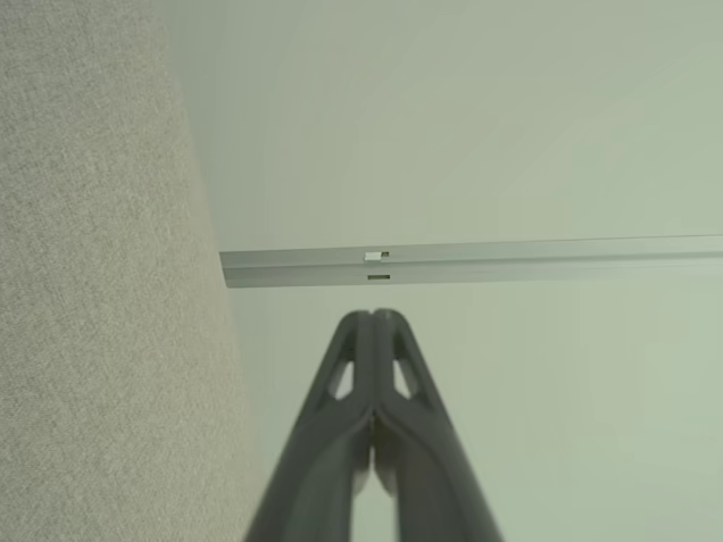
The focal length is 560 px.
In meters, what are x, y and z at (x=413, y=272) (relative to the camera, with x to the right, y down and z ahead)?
(0.076, 0.002, 0.809)

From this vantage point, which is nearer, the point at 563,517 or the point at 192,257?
the point at 192,257

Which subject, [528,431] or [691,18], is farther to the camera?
[528,431]

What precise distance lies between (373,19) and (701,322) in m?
0.641

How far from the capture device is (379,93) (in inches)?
26.84

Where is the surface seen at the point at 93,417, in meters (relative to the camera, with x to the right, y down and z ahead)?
(-0.118, 0.065, 0.239)

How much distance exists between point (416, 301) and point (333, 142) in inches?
10.61

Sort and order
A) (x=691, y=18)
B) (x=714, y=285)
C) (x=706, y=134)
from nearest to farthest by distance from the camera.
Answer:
(x=691, y=18)
(x=706, y=134)
(x=714, y=285)

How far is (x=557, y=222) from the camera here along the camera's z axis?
0.761m

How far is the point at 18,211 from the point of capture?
202 mm

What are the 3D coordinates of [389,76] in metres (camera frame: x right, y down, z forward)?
(0.034, -0.231, 0.670)

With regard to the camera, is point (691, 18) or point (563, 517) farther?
point (563, 517)

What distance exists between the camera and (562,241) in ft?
2.534

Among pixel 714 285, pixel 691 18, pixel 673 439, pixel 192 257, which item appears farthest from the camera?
pixel 673 439

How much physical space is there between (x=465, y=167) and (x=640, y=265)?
29.0cm

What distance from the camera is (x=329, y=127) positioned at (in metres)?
0.703

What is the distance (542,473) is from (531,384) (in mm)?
218

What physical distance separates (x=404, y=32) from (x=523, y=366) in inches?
21.07

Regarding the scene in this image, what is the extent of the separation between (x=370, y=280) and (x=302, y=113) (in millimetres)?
257

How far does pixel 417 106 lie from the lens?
68.8 centimetres

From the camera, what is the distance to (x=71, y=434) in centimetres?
22.2

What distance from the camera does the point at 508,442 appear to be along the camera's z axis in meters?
0.971

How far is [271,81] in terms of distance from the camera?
67.5 centimetres
